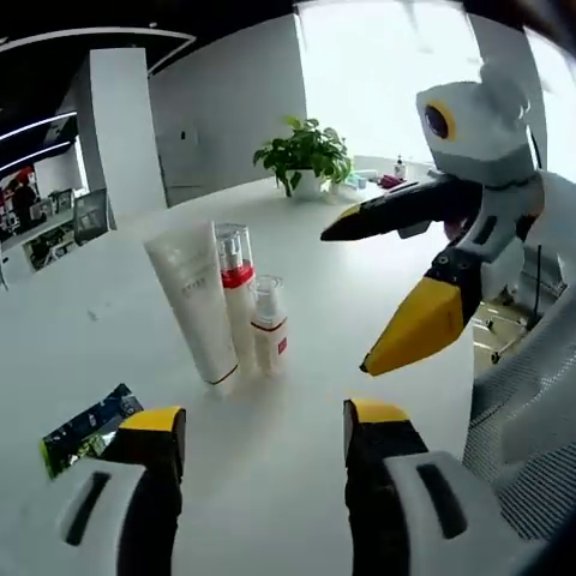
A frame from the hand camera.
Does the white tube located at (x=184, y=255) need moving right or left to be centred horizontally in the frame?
right
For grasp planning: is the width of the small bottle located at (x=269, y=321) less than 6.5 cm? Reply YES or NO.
YES
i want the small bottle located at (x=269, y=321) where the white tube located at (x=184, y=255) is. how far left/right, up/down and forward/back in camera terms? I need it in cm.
6.5 left, then 5.4 up, then 5.2 back
